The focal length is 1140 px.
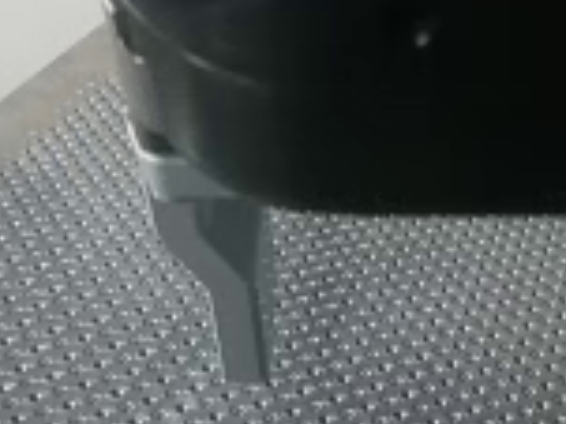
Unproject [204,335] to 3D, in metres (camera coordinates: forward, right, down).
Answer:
(0.718, -0.049, 0.078)

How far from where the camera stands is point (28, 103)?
98.5 centimetres

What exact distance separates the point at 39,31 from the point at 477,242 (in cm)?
115.4

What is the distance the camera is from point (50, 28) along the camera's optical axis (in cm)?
181.5

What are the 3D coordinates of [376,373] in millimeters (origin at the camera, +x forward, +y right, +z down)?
(696, 58, 99)

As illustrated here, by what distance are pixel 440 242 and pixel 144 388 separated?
0.883 feet

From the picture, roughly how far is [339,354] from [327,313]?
0.046 metres

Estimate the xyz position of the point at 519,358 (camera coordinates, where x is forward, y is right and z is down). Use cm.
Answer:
(71.6, 15.1, 9.3)

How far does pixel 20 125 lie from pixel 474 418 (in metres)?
0.471

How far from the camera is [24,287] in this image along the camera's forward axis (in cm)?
75.4

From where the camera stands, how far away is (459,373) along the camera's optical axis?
2.297ft

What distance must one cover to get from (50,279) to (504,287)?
12.11 inches

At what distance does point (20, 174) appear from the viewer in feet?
2.889

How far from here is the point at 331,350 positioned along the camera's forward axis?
0.714 m

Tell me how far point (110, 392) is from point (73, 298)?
10.0 centimetres

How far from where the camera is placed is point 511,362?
28.08 inches

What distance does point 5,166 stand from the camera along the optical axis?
89.0 cm

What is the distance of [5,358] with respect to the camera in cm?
68.9
